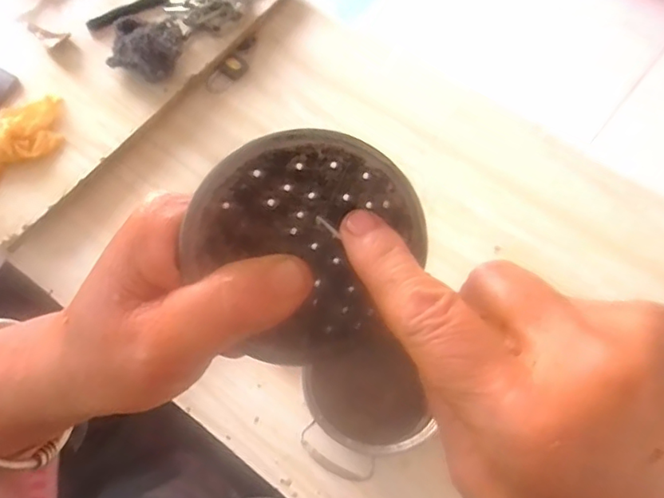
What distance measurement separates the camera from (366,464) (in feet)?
1.833

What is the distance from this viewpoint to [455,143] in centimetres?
82.6

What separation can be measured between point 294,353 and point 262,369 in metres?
0.480

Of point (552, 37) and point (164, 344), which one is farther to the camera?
point (552, 37)

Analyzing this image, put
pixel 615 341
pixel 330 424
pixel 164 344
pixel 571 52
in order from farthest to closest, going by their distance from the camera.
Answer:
1. pixel 571 52
2. pixel 330 424
3. pixel 164 344
4. pixel 615 341

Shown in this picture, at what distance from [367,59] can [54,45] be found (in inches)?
18.74

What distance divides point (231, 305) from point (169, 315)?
2.0cm

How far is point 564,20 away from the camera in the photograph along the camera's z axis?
81.39 inches

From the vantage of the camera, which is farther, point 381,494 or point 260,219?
point 381,494

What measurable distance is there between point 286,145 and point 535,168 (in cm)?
69.0

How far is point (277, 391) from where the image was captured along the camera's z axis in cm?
65.2

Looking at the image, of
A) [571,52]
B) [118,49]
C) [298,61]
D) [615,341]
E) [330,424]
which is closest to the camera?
[615,341]

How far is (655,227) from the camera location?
75.4cm

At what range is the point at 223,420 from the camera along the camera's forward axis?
642mm

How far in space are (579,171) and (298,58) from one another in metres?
0.448

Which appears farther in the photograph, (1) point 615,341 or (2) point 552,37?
(2) point 552,37

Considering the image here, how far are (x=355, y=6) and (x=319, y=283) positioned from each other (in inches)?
108.03

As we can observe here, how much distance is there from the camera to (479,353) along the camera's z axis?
0.145 metres

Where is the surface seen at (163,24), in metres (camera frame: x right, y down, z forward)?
(-0.248, -0.330, 0.813)

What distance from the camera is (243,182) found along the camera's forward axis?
0.176m

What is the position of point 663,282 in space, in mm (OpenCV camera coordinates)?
(413, 42, 717)

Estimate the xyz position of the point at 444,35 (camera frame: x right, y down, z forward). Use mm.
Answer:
(374, -715, 1893)

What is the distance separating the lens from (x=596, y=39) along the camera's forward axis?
2051 millimetres
